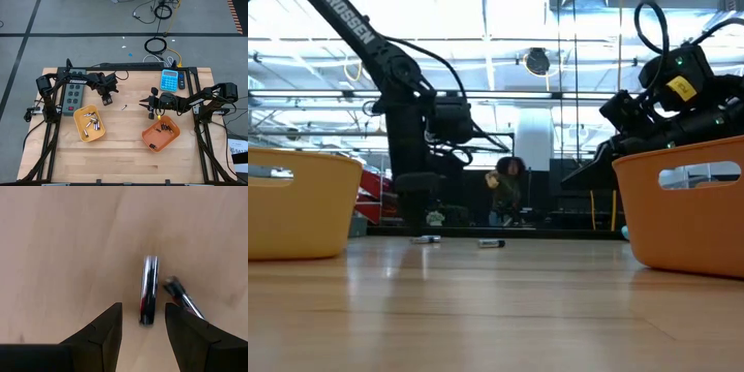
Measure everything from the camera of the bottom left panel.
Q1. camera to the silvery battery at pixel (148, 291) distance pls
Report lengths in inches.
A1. The silvery battery at pixel (148, 291) sits about 4.0 in away.

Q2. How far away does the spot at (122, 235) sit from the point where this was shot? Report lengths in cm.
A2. About 10.3 cm.

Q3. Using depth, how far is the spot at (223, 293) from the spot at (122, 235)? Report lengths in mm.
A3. About 74 mm apart.

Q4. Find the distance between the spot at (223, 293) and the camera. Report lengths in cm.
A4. It's 10.3 cm away.

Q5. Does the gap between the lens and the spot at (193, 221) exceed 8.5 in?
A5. No.

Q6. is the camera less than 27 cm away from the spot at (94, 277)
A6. Yes.

